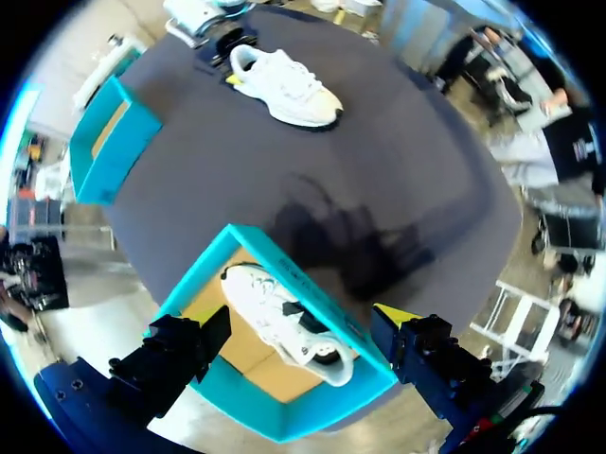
From the lens, point (293,265) is about 363 millimetres away.
The Euclidean distance from the white shoe at pixel (285,323) to the beige shoe at pixel (285,85) measures 417 millimetres.
When point (408,302) and the white shoe at pixel (285,323) are compared by camera distance, the farther is point (408,302).
Point (244,287) sits 313 millimetres from the camera.
From the viewpoint of this photo, the beige shoe at pixel (285,85) is 303 millimetres away.
The picture puts point (329,263) at a depth of 385 millimetres.
